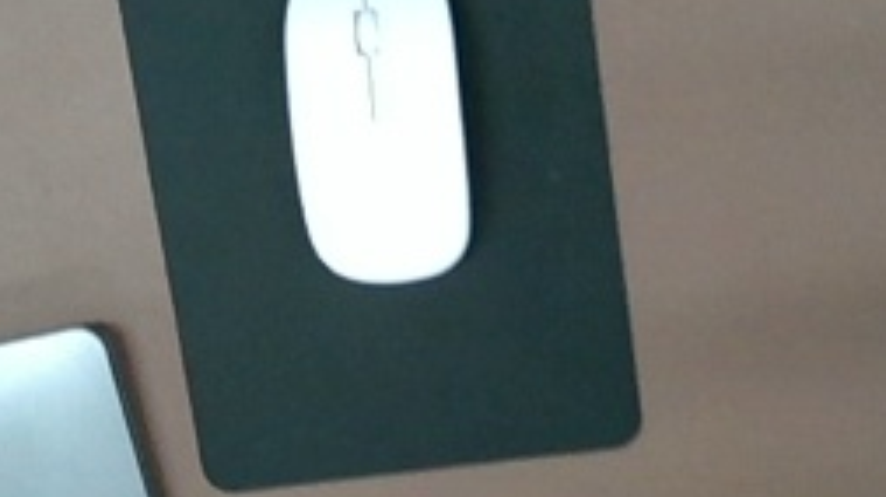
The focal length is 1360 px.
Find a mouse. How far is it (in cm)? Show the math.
Pixel: (372, 85)
Edge pixels: (293, 126), (461, 109)
Size in pixels = √((461 - 293)² + (126 - 109)²) = 169 px
True size ≈ 5.7 cm
Depth = focal length × true size / size in pixels = 1360 × 5.7 / 169 = 45.9 cm
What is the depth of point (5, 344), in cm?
49.6
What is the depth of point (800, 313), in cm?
49.0
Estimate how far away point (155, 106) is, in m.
0.485
